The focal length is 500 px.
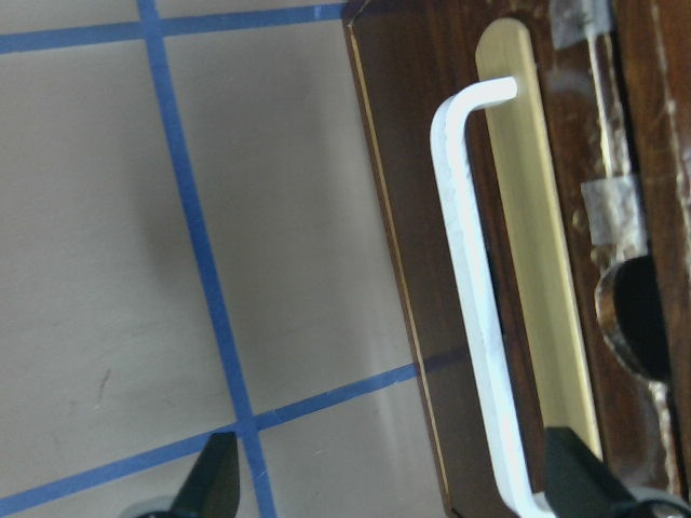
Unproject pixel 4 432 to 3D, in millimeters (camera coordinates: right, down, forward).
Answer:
(-186, 93, 270)

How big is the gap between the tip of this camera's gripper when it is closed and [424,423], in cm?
19.9

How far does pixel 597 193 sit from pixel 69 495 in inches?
12.04

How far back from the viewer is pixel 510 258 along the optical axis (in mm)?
201

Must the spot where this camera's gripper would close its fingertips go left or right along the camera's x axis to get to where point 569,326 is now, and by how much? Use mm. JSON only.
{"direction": "right", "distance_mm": 66}

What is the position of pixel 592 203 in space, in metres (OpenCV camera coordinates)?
(0.077, -0.018, 0.157)

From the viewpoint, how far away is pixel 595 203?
156 mm

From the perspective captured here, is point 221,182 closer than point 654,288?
No

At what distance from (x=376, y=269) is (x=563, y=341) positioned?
164mm

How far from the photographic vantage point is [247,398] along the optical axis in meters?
0.31

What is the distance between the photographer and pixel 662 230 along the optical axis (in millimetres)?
139

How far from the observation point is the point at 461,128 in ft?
0.57

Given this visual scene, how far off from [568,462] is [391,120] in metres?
0.21

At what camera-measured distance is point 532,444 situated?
21.5 centimetres

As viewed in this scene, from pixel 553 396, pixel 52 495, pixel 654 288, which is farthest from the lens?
pixel 52 495

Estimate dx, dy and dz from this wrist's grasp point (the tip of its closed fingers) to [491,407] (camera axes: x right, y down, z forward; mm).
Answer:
(40, -3, 25)

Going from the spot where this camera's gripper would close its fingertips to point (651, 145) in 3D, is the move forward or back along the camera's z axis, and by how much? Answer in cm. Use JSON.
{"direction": "back", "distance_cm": 2.4}

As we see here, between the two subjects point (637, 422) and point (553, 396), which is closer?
point (637, 422)

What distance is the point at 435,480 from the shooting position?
0.35m

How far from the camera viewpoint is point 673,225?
0.14 meters

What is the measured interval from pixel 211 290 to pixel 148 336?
0.143 ft

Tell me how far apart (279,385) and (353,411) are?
54 millimetres

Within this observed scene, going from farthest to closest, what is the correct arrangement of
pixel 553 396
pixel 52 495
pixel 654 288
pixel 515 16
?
pixel 52 495
pixel 553 396
pixel 515 16
pixel 654 288

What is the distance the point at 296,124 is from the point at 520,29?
173mm

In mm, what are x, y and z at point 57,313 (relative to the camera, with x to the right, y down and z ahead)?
(-161, 29, 276)

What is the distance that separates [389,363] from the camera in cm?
33.8
